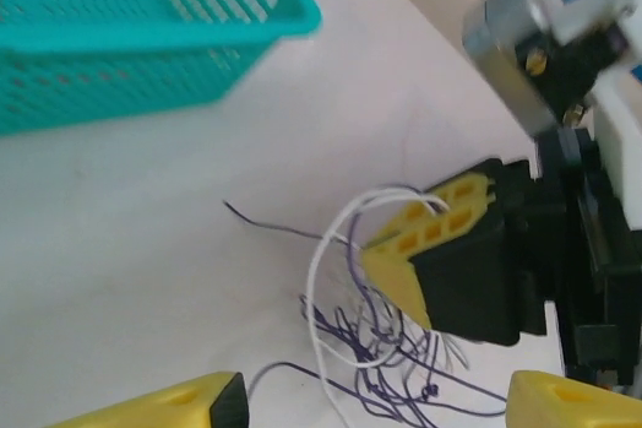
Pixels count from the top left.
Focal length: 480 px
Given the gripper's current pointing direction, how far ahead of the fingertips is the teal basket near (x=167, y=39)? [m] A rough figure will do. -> Close to 0.19m.
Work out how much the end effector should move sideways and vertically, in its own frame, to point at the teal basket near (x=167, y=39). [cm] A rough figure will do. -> The gripper should go 11cm left and 5cm up.
